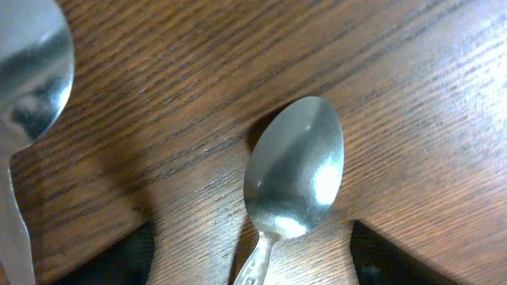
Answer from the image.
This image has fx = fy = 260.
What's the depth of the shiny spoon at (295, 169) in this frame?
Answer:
7.7 cm
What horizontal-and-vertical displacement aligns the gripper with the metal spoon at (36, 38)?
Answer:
left 5.7 cm, then up 6.7 cm
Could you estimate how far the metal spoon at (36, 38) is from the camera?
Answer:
6.8 cm
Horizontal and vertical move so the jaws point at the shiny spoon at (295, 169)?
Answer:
right 1.3 cm, then up 3.2 cm
